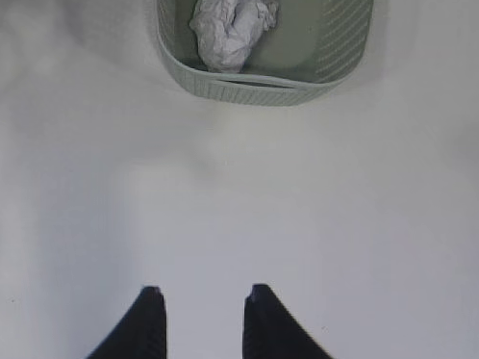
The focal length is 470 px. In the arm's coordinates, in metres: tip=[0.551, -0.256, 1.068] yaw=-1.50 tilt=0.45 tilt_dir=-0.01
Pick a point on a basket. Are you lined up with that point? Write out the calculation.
Basket: pixel (321, 69)
Where the gripper would land: (183, 238)
Offset right in the image ≈ 0.116 m
Offset up in the image ≈ 0.142 m
Image right, in the arm's axes = (cos(yaw), sin(yaw)) = (cos(-1.50), sin(-1.50)) = (0.071, -0.997)
Image up, in the arm's axes = (-sin(yaw), cos(yaw)) = (0.997, 0.071)
Move = offset right × image right + offset up × image up = 0.116 × (0.071, -0.997) + 0.142 × (0.997, 0.071) = (0.150, -0.106) m
New position = tip + move = (0.551, -0.256) + (0.150, -0.106) = (0.701, -0.362) m
Length of the move = √(0.150² + (-0.106)²) = 0.184 m
Lined up (within 0.02 m)? 0.184 ≥ 0.02, so no
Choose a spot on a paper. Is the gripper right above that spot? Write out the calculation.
Paper: pixel (230, 21)
Where the gripper would land: (183, 238)
Offset right in the image ≈ 0.037 m
Offset up in the image ≈ 0.174 m
Image right, in the arm's axes = (cos(yaw), sin(yaw)) = (cos(-1.50), sin(-1.50)) = (0.071, -0.997)
Image up, in the arm's axes = (-sin(yaw), cos(yaw)) = (0.997, 0.071)
Move = offset right × image right + offset up × image up = 0.037 × (0.071, -0.997) + 0.174 × (0.997, 0.071) = (0.176, -0.025) m
New position = tip + move = (0.551, -0.256) + (0.176, -0.025) = (0.727, -0.281) m
Length of the move = √(0.176² + (-0.025)²) = 0.178 m
Lined up (within 0.02 m)? 0.178 ≥ 0.02, so no
